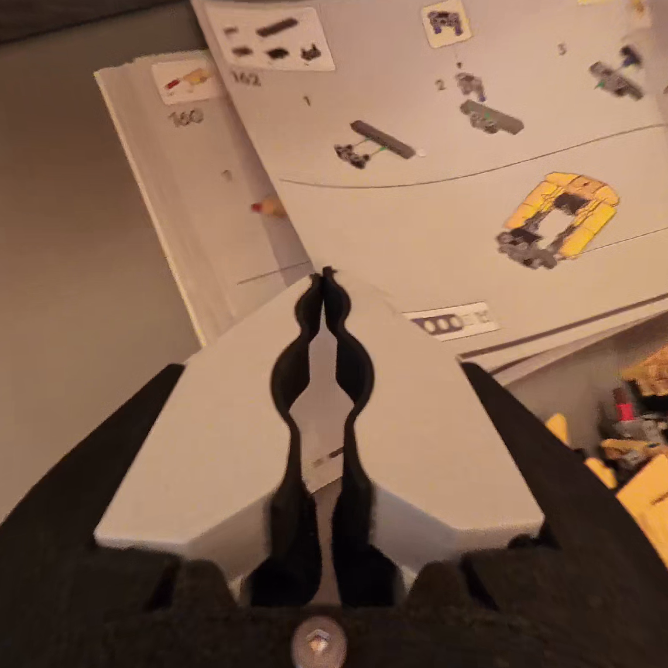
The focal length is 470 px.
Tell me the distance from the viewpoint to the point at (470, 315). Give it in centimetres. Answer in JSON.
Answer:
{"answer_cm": 22.7}
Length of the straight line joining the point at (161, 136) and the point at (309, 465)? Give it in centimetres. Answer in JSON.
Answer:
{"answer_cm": 15.0}
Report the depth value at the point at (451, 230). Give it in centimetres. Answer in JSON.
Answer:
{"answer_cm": 23.1}
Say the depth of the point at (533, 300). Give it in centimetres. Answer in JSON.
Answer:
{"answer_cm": 23.6}
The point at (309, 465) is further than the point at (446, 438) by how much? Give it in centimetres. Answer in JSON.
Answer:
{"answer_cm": 11.0}
